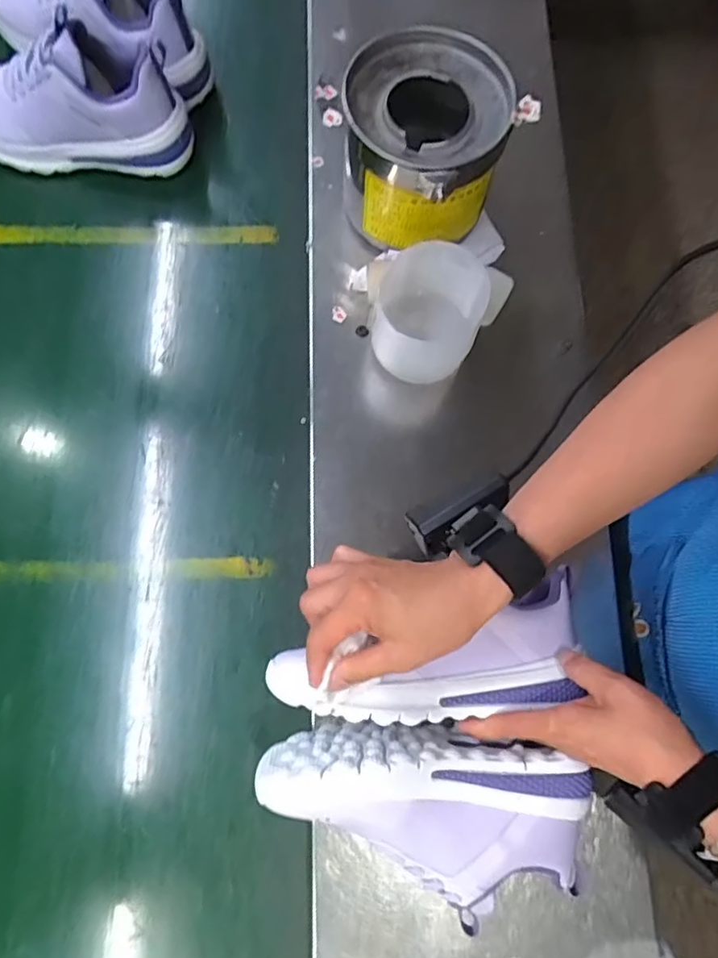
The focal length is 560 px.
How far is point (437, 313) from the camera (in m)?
0.461
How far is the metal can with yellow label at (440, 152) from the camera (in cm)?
51.0
